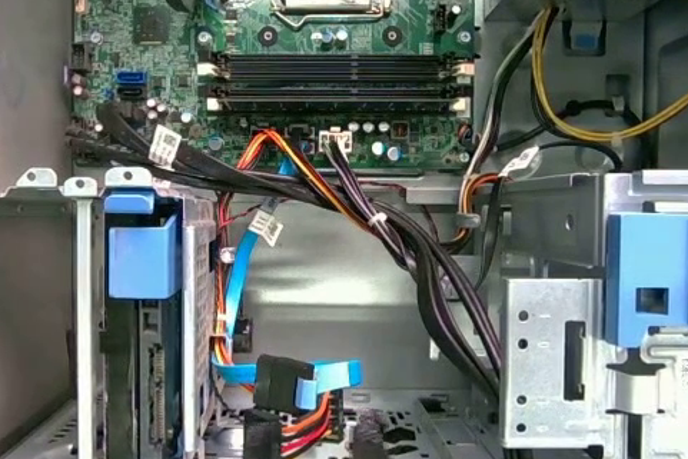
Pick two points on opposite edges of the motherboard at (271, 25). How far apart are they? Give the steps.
Real size ≈ 24.3 cm
Edge pixels: (75, 25), (472, 25)
Size in the image = 472 - 75 = 397 px
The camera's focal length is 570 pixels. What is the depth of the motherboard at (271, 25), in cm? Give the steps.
Depth = focal length * real size / size in the image = 570 * 24.3 / 397 = 34.9 cm
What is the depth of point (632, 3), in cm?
31.9
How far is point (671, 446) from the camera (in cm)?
20.0
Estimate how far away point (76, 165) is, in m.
0.348
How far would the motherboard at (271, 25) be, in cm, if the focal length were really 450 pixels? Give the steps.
Depth = focal length * real size / size in the image = 450 * 24.3 / 397 = 27.5 cm
